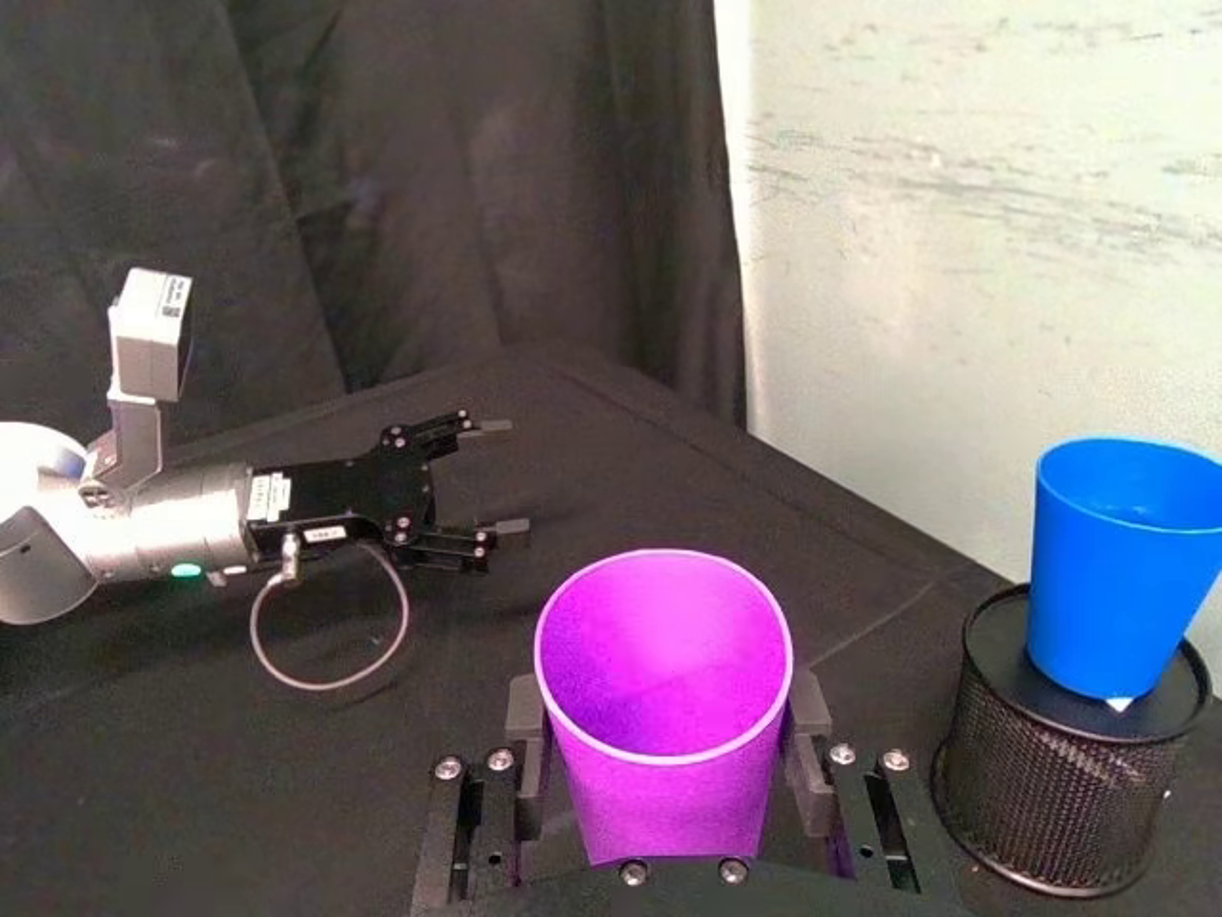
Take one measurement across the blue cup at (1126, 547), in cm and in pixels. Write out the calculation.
Actual span ~ 9.5 cm
Endpoints: (1116, 702), (1134, 441)
Span in pixels = sqrt((1134 - 1116)**2 + (702 - 441)**2) = 262 px
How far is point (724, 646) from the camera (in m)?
0.170
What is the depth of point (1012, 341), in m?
0.701
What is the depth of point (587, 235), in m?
0.879
